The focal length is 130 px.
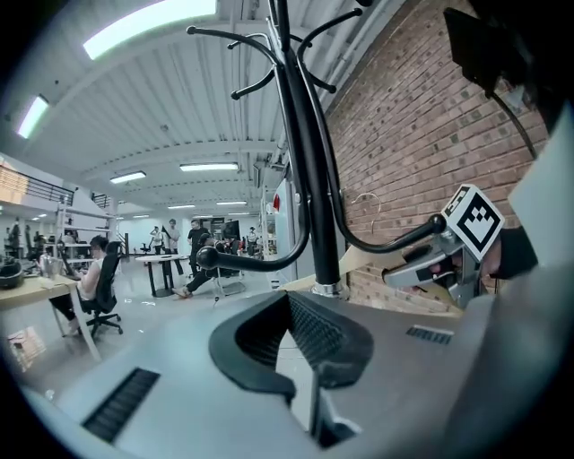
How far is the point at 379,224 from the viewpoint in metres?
0.88

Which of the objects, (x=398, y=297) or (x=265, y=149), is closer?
(x=398, y=297)

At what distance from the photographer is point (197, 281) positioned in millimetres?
2079

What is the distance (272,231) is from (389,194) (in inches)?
87.40

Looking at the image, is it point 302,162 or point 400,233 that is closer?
point 302,162

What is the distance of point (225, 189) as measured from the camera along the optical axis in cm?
379.9

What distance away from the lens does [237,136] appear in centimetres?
217.2

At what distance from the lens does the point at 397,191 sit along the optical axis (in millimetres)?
711

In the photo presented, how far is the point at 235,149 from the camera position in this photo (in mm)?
2275

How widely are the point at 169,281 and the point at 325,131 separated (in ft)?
11.54

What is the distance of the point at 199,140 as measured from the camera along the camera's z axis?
2.03 metres

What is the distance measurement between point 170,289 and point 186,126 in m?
3.10

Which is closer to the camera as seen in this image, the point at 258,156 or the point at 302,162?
the point at 302,162

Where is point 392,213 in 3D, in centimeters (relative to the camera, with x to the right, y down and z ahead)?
(69.8, -9.8, 76.9)

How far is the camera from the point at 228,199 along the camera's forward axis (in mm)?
3720

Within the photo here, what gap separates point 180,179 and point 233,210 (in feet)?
5.86

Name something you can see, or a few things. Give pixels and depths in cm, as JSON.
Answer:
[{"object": "rack", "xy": [308, 178], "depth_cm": 15.3}]

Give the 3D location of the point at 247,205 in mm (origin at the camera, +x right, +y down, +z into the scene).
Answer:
(-1141, -660, 3796)
